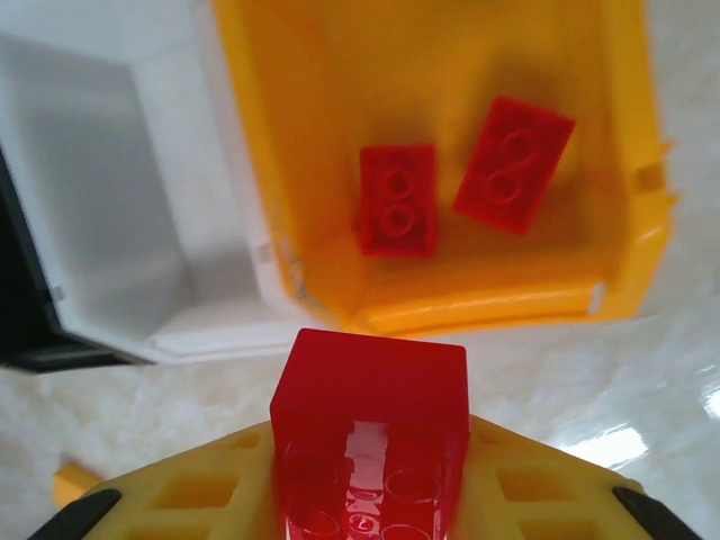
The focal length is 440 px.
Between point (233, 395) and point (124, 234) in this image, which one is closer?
point (124, 234)

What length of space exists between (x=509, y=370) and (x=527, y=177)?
0.329ft

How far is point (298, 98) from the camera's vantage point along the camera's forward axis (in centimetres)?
18.1

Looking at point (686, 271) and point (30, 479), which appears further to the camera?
point (30, 479)

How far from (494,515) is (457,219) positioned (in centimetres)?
16.7

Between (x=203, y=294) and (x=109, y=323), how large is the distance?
6.0cm

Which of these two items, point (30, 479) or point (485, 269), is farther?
point (30, 479)

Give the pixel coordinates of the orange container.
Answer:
[484, 307]

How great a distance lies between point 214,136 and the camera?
0.244 metres

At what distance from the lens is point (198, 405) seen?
0.298 m

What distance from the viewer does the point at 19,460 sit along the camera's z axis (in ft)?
1.259

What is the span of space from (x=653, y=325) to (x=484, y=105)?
0.409ft

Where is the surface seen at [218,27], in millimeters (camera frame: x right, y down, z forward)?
(-47, -83, 146)

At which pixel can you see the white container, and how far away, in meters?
(102,203), 0.225 meters

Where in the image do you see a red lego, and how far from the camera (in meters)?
[371,411], 0.069 meters

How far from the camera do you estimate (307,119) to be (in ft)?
0.607

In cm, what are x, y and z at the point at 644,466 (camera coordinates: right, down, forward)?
(13.8, 9.3, 21.2)

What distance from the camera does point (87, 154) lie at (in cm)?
21.9

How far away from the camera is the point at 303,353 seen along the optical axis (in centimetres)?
7.9

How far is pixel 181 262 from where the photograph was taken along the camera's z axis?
0.885 ft
